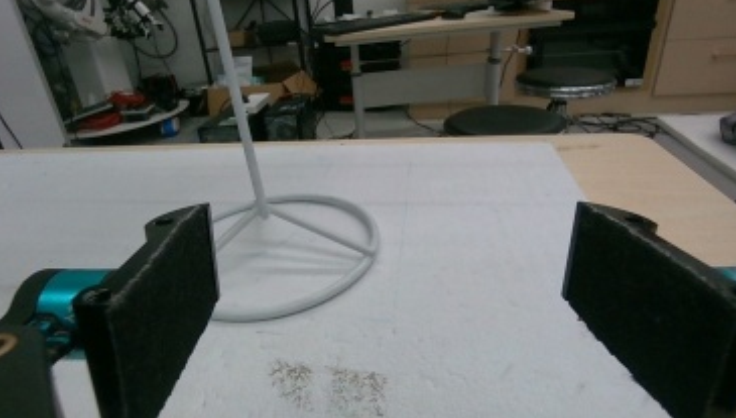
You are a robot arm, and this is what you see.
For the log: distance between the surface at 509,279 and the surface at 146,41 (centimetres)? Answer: 360.1 cm
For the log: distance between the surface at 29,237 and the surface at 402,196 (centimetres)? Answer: 27.9 cm
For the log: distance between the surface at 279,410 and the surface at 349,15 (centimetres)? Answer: 174.1 cm
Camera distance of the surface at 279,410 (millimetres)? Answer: 170 mm
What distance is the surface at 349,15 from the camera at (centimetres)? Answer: 169.8 cm
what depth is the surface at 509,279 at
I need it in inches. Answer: 9.3 in
